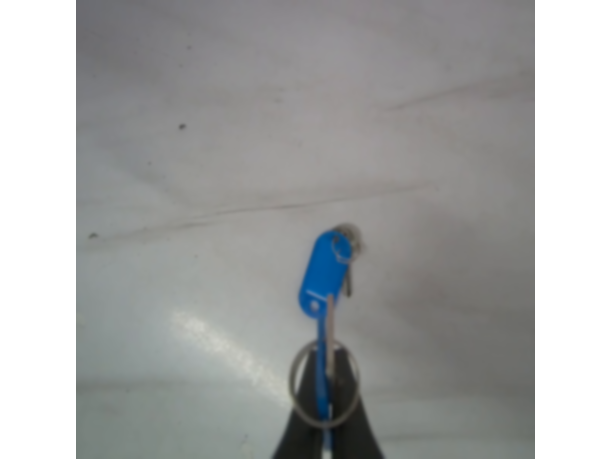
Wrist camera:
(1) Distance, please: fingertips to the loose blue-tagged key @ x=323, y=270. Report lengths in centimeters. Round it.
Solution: Approx. 6 cm.
